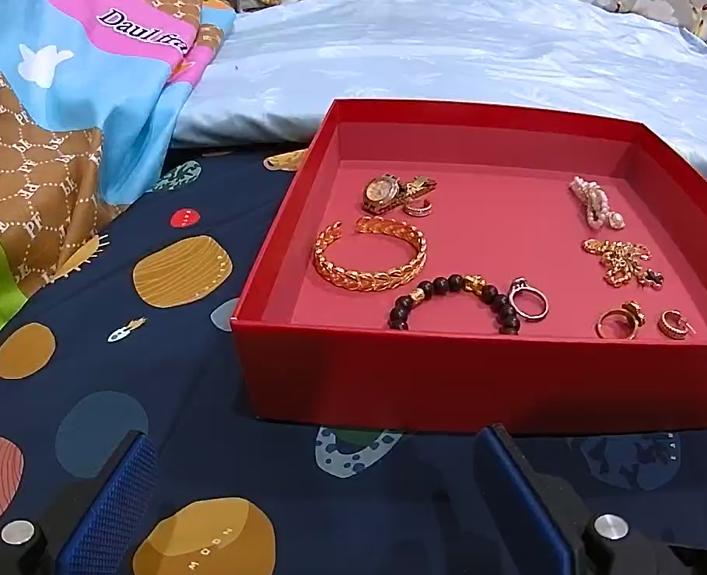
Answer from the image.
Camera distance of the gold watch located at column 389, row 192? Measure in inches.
11
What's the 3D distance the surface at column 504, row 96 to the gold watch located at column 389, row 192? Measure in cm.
19
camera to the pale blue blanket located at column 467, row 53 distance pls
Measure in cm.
52
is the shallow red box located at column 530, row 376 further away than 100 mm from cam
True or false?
true
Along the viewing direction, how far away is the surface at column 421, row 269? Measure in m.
0.24
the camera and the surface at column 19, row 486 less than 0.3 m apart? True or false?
true
